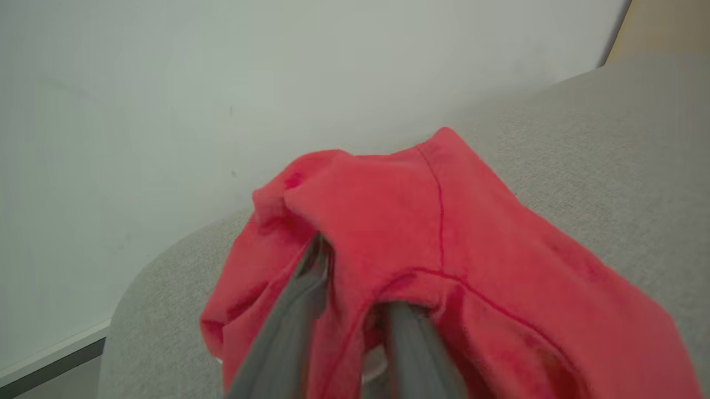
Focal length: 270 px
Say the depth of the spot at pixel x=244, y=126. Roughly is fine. roughly 39 cm
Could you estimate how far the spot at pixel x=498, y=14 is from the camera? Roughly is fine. roughly 48 cm
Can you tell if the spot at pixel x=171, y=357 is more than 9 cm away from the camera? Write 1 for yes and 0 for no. 1
